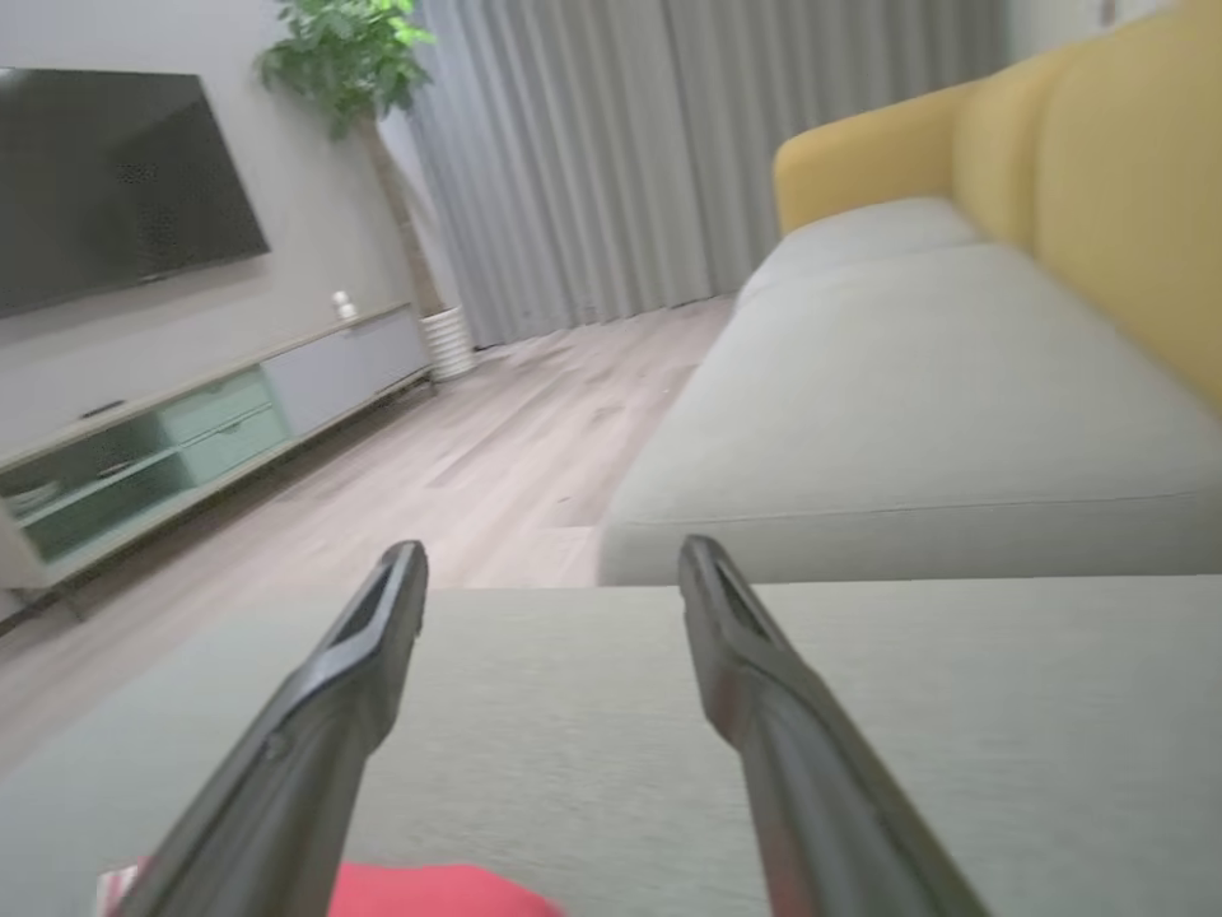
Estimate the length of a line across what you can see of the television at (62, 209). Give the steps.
True span ≈ 76.1 cm
Endpoints: (28, 69), (83, 294)
Span in the image = sqrt((83 - 28)^2 + (294 - 69)^2) = 232 px
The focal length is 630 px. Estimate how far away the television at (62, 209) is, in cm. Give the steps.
Distance = focal length * true span / span in the image = 630 * 76.1 / 232 = 206.7 cm
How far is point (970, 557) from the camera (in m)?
0.501
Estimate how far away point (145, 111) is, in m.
2.345
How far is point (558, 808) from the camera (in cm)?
29.1
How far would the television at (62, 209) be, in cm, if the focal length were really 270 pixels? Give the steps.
Distance = focal length * true span / span in the image = 270 * 76.1 / 232 = 88.6 cm
